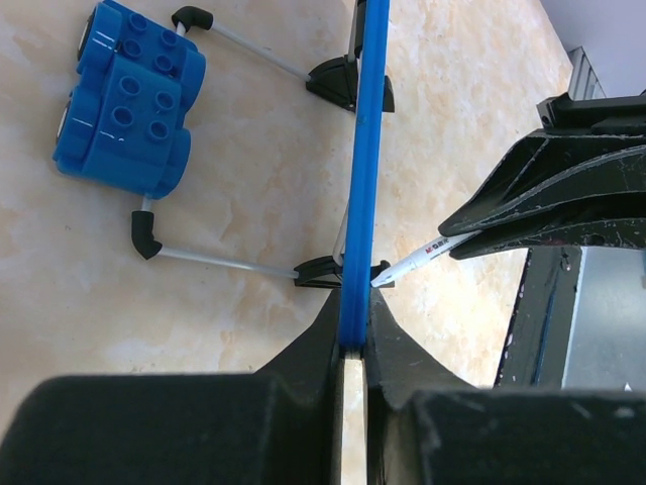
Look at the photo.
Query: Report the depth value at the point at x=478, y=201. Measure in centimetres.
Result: 25.7 cm
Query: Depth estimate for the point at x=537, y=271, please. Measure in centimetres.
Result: 51.2 cm
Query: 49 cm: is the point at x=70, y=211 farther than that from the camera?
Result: no
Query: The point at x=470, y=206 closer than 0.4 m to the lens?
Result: yes
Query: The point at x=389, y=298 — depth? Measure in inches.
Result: 13.8 in
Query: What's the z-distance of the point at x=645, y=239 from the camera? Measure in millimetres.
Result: 198 mm
